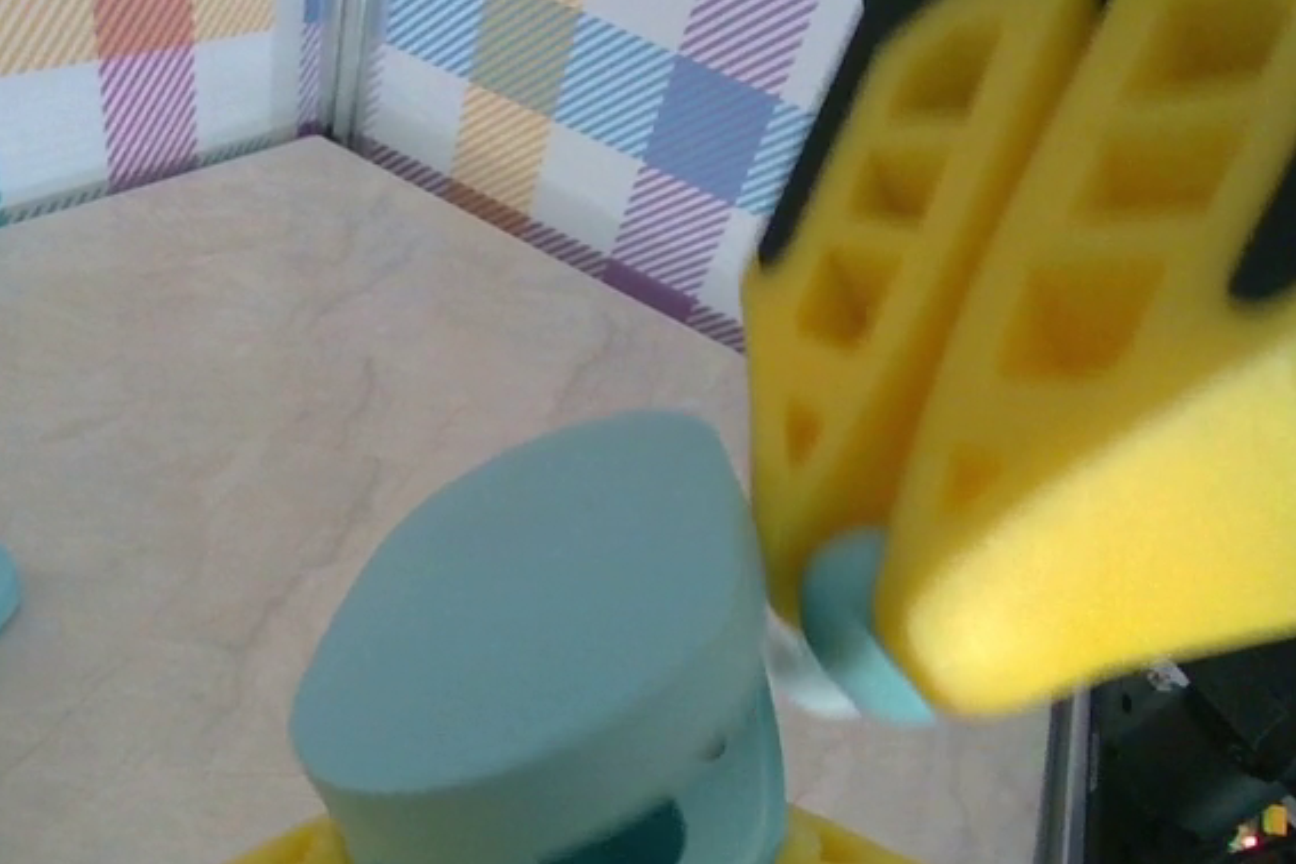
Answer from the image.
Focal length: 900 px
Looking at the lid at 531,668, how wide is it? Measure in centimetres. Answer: Approx. 4.0 cm
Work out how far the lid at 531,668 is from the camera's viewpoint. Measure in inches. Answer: Approx. 2.7 in
